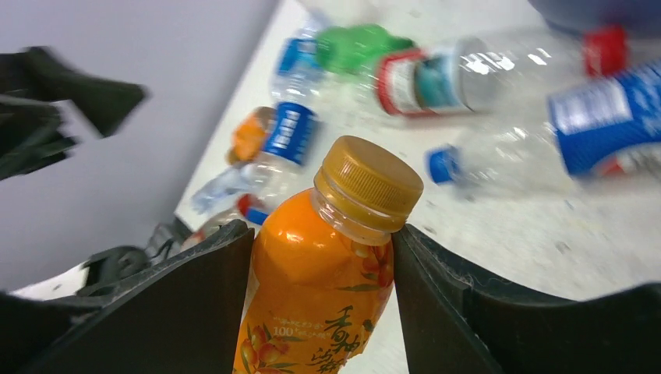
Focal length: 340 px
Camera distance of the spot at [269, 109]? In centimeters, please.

That's 52.5 cm.

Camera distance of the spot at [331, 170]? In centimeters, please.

That's 12.3 cm.

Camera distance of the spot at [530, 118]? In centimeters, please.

That's 28.1 cm.

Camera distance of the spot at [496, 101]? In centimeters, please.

That's 27.8 cm.

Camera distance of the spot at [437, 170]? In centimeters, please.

That's 27.4 cm.

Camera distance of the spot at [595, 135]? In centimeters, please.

That's 19.7 cm.

